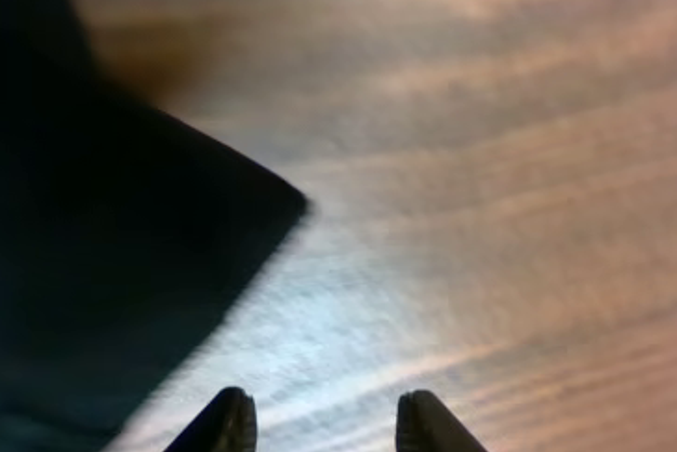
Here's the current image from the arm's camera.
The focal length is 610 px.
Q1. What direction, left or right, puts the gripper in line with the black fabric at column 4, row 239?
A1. left

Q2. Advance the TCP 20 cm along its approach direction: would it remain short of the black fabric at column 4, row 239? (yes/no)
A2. no

